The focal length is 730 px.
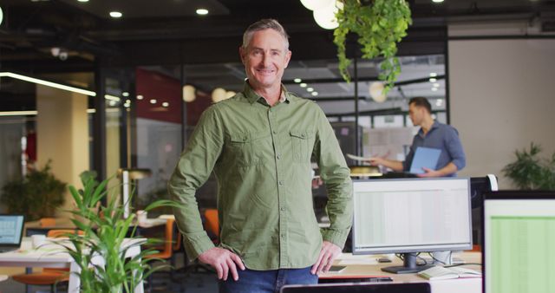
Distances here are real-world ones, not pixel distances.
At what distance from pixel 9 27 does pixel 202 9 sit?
244cm

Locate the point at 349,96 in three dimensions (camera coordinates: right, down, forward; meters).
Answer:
(1.05, -0.73, 10.59)

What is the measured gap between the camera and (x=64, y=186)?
1305 centimetres

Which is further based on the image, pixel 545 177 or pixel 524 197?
pixel 545 177

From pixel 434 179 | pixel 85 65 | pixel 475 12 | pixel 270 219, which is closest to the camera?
pixel 270 219

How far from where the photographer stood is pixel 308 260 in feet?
8.48

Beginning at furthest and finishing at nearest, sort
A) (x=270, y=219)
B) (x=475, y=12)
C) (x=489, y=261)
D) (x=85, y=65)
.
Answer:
(x=85, y=65) → (x=475, y=12) → (x=270, y=219) → (x=489, y=261)

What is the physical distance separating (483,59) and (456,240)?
7.11m

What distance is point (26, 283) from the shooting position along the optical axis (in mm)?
6734

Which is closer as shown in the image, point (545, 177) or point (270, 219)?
point (270, 219)

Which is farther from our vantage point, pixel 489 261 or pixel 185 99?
pixel 185 99

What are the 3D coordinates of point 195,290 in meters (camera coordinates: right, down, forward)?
(-0.96, 1.70, 8.56)

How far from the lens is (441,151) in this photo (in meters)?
6.77

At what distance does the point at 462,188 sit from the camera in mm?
3566

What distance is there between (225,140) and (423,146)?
4579mm

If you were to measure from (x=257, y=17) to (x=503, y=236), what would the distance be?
878 centimetres

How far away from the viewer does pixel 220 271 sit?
2498 millimetres

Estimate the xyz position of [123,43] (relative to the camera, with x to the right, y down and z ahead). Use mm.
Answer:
(-2366, -1579, 11188)

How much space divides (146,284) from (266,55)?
6.46 m

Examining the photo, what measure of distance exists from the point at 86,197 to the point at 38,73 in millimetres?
11178

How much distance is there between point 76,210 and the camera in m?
1.89

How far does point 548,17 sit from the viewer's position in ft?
31.9

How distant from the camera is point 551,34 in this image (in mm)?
10156
